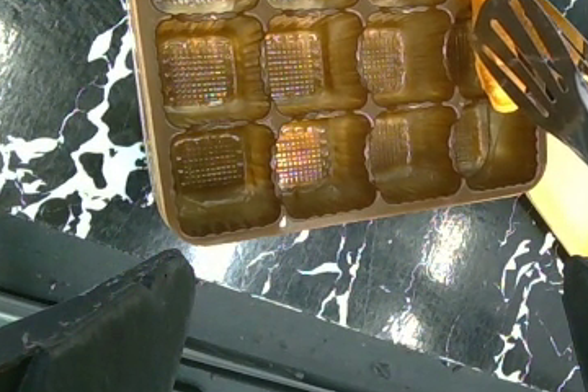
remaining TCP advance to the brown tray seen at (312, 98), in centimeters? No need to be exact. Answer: 15
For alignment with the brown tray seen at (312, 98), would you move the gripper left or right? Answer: left
